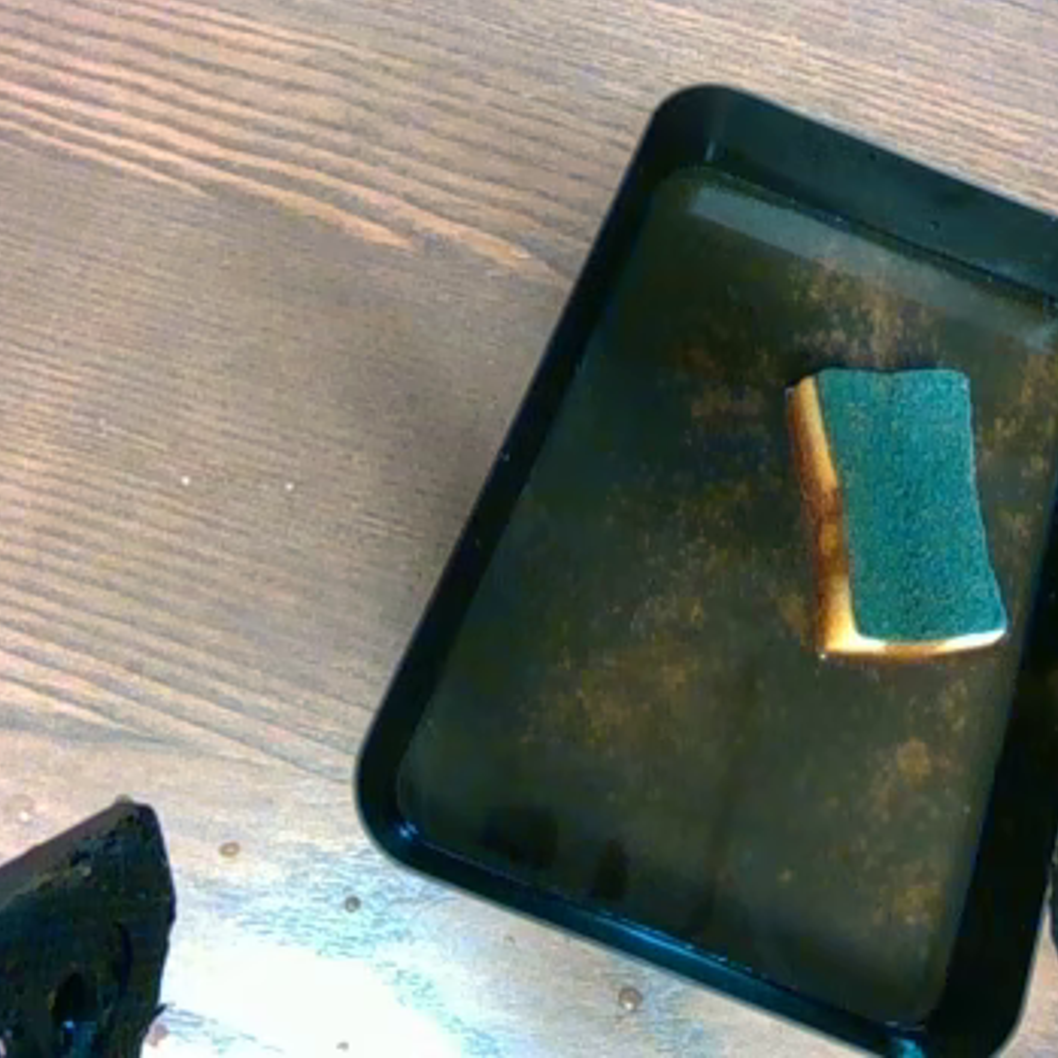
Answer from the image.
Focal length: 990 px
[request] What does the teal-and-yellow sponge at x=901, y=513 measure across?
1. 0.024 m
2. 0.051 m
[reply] 2
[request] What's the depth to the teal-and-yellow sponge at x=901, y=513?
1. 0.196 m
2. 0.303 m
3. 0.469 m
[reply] 2
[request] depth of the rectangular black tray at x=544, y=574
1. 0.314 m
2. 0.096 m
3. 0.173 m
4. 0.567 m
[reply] 1
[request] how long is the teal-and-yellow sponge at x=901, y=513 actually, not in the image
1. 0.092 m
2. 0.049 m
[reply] 1
